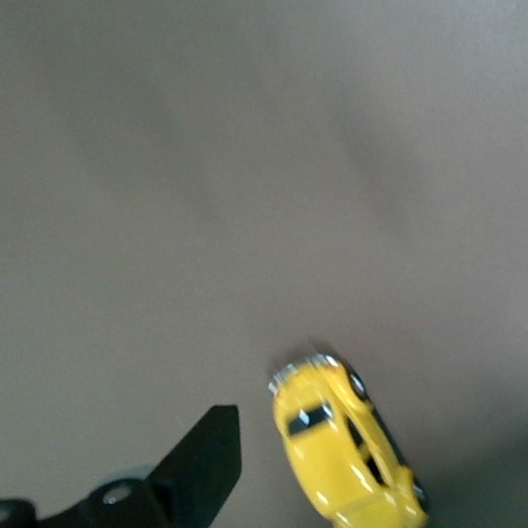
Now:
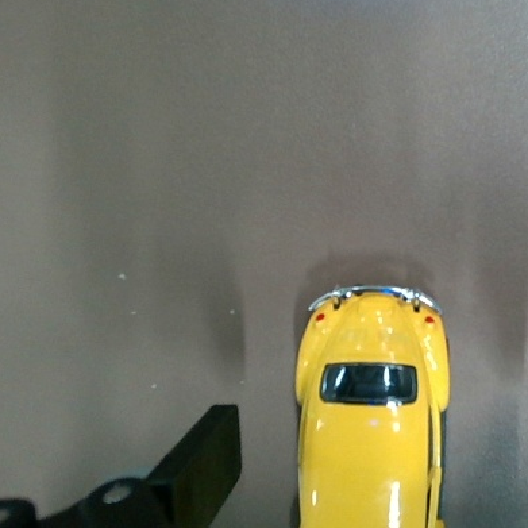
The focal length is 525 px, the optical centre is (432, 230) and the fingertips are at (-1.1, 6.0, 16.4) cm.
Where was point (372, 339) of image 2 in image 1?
[306, 392]
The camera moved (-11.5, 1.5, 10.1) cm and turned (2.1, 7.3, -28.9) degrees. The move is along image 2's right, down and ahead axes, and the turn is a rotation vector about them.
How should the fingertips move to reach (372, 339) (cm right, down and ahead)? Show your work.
Match in image 1: (306, 392)
Lens distortion: small
With the camera's turn undone = (306, 392) rotated by (-2.1, -7.3, 28.9) degrees = (161, 318)
Parallax in x = 161 − 372 = -211 px
Pixels from centre = 161 − 432 = -271 px
Depth = (focal length × move right − pixels from centre × move ahead) ÷ parallax = (525 × (-11.5) − (-271) × 10.1) ÷ (-211) = (-6037.5 − (-2737.1)) ÷ (-211) = -3300.4 ÷ (-211) = 15.6 cm
Right of the camera = (x − centre x) × depth ÷ focal length = (372 − 432) × 15.6 ÷ 525 = -1.8 cm
Down from the camera = (y − centre y) × depth ÷ focal length = (339 − 230) × 15.6 ÷ 525 = 3.2 cm
From the fingertips = (right, down, depth) − fingertips = (-1.8, 3.2, 15.6) − (-1.1, 6.0, 16.4) = (-0.7, -2.8, -0.8) cm
If I closed now, would that point be between the fingertips? no
